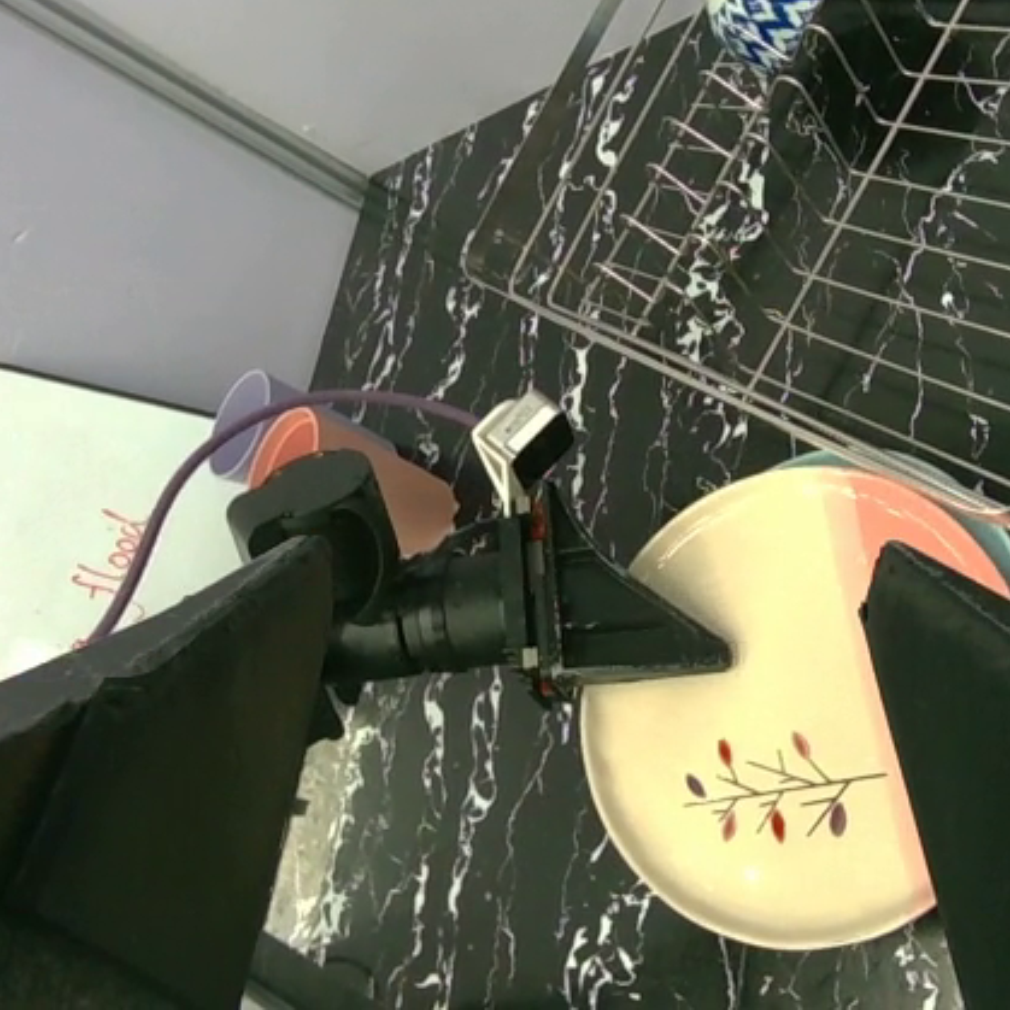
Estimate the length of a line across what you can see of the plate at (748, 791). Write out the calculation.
Actual size ≈ 21.4 cm
Opposite edges: (725, 935), (835, 470)
Size in the image = √((835 − 725)² + (935 − 470)²) = 478 px
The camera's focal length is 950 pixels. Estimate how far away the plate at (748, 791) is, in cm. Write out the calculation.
Depth = focal length × actual size / size in the image = 950 × 21.4 / 478 = 42.5 cm
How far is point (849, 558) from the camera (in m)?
0.443
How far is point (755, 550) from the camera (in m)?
0.478
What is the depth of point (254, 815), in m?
0.118
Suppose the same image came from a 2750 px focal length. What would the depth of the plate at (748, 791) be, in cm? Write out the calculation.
Depth = focal length × actual size / size in the image = 2750 × 21.4 / 478 = 123.1 cm
